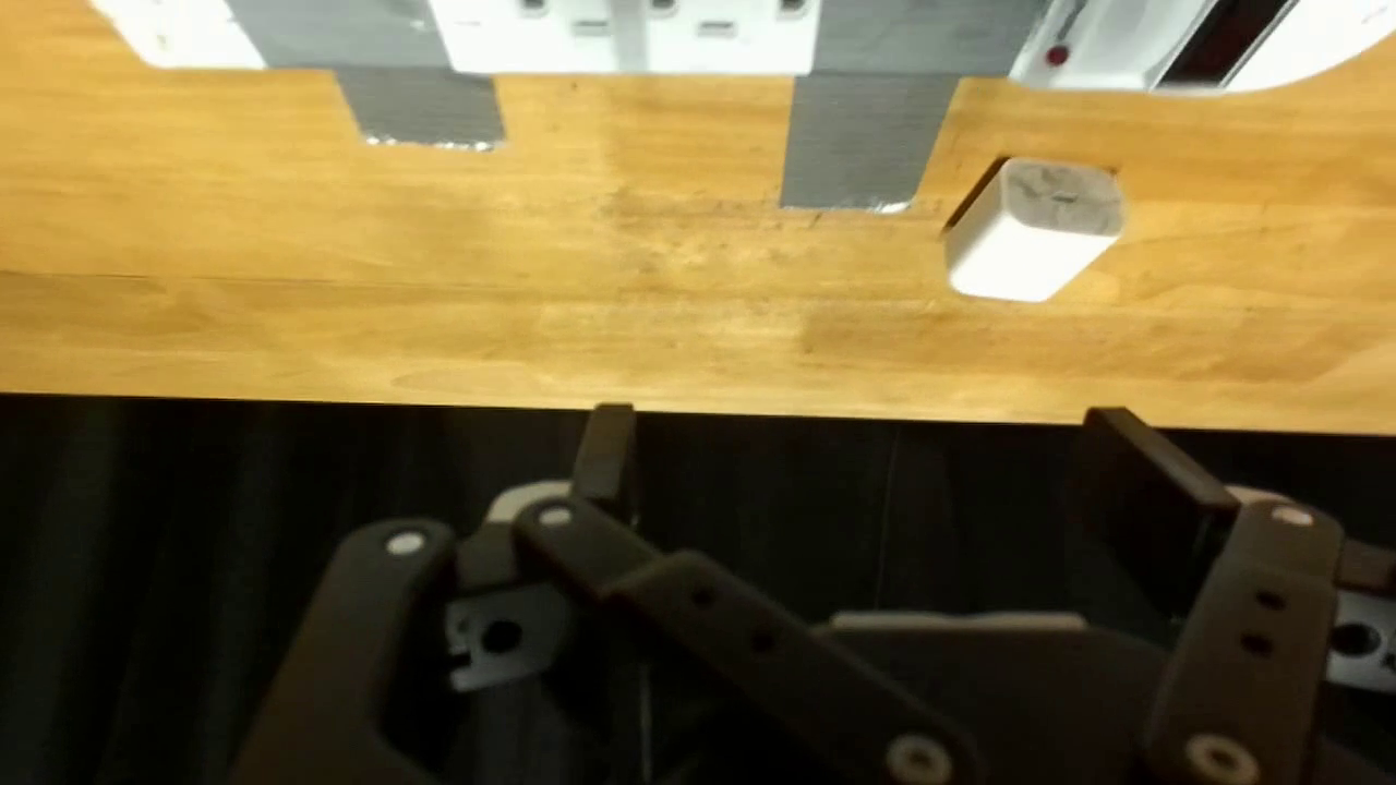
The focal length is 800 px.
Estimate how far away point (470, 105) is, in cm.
25.1
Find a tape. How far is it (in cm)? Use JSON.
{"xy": [419, 105], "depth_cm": 25.2}
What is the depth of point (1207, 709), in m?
0.071
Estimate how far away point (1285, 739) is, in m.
0.067
